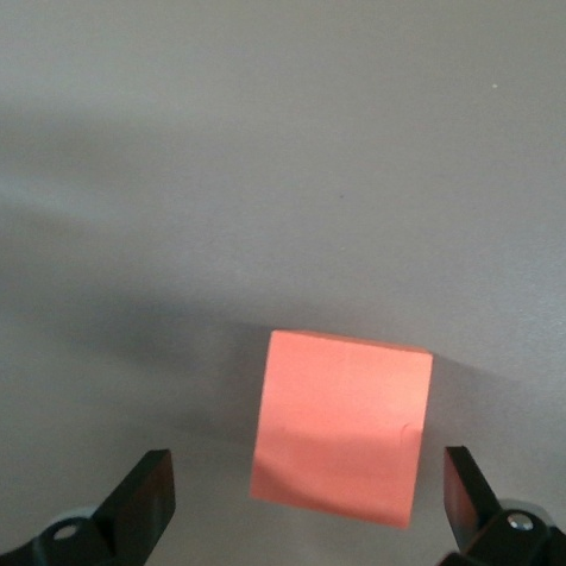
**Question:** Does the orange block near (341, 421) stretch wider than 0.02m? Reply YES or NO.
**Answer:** YES

